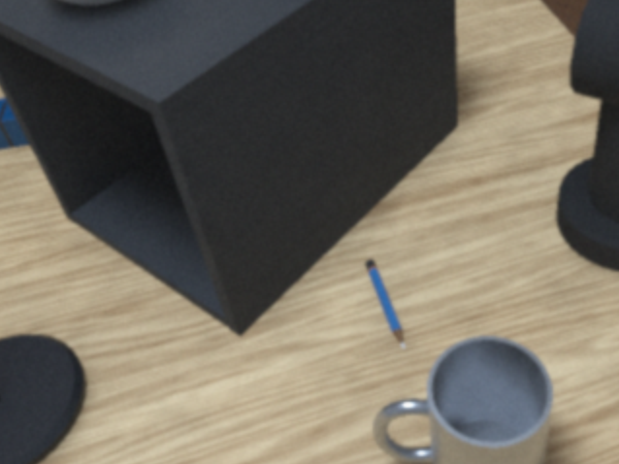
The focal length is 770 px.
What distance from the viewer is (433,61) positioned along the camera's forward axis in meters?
0.689

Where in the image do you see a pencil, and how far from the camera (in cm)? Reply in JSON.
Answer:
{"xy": [385, 301], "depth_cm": 63.2}

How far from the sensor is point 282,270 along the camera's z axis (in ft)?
2.124

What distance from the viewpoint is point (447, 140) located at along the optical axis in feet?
2.519

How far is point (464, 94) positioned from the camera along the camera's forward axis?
815 mm

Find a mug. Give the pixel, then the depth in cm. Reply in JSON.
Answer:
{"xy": [486, 408], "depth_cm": 54.1}

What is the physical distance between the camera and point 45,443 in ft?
1.926

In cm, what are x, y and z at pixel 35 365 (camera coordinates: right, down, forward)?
(-20.8, 10.1, 63.2)

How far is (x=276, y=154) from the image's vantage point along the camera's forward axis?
575 mm

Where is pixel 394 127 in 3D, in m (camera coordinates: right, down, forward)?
(0.078, -0.095, 0.686)

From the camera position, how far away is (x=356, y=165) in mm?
665

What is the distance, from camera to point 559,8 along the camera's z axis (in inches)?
96.36
